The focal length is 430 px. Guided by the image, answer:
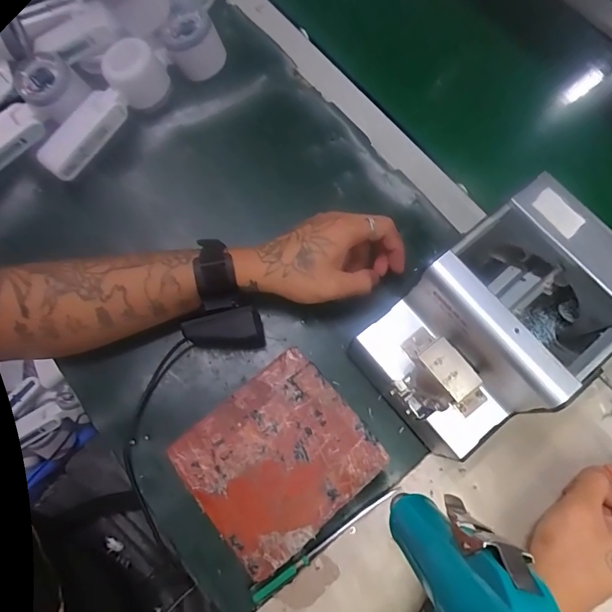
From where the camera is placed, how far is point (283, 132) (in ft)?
1.519

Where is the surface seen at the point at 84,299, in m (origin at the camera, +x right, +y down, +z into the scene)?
(-0.188, -0.006, 0.369)

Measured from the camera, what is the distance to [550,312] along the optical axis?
36.8 centimetres

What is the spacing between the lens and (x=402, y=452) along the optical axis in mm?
399

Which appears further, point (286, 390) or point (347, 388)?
point (347, 388)

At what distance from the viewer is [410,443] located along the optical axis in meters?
0.401

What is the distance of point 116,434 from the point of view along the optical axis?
39.9 cm

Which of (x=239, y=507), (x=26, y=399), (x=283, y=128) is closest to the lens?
(x=239, y=507)

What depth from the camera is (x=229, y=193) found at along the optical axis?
50.4 centimetres

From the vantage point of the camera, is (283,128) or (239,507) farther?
(283,128)

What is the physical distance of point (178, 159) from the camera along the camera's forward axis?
474 millimetres

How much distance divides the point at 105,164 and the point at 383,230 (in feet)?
1.014

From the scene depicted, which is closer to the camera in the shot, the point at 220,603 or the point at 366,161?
the point at 220,603

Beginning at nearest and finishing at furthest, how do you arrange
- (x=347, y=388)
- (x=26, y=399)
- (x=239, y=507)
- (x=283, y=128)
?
(x=239, y=507), (x=347, y=388), (x=283, y=128), (x=26, y=399)

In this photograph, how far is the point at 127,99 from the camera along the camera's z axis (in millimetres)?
462

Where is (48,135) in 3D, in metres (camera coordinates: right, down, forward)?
(-0.270, -0.180, 0.456)

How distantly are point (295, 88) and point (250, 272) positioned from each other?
224mm

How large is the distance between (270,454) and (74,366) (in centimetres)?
21.0

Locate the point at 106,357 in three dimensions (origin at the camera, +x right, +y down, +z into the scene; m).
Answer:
(-0.193, 0.050, 0.420)

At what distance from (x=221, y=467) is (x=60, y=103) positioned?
39.6 centimetres

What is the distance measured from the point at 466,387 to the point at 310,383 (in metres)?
0.128

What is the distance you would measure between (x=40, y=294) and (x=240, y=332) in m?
0.169

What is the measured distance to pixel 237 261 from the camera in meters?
0.390
